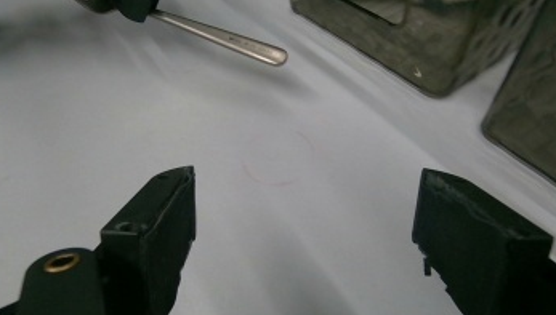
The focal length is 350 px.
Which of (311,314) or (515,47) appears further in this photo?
(515,47)

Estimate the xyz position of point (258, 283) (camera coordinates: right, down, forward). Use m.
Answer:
(-0.008, 0.055, 0.149)

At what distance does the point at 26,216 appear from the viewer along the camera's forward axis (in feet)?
0.604

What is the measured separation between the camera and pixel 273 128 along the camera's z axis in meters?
0.205

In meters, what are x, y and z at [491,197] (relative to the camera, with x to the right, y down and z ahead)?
(0.048, 0.009, 0.080)

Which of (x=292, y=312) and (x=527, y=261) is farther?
(x=292, y=312)

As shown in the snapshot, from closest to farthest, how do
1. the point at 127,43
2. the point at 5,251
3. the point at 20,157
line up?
the point at 5,251 < the point at 20,157 < the point at 127,43

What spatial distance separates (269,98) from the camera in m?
0.221

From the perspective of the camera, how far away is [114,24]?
29.9cm

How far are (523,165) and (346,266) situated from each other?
102mm

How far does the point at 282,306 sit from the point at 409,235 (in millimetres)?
64

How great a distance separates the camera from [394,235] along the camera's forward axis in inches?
6.18

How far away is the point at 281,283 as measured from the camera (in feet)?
0.487

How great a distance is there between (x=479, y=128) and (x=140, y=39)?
25.2 centimetres

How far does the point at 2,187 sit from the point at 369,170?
209 mm

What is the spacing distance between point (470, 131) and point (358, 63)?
83 mm

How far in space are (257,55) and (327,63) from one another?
0.051 m

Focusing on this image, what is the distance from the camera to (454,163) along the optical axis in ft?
0.581

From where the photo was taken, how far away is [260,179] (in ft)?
0.601

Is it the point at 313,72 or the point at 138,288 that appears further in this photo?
the point at 313,72

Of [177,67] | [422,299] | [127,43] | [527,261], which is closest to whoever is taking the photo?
[527,261]

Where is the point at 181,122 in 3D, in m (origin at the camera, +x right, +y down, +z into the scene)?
(-0.060, -0.022, 0.216)

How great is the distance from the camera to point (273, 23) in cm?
27.4
